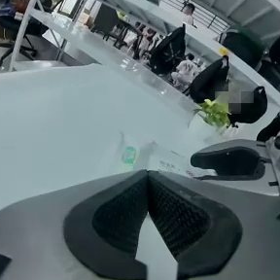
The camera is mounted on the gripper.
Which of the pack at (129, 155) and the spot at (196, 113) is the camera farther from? the spot at (196, 113)
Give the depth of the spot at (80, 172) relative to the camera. 0.184 m
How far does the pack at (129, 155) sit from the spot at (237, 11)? 1.269 m
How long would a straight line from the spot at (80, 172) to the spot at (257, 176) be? 0.211 m
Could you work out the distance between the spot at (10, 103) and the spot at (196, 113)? 0.503 m
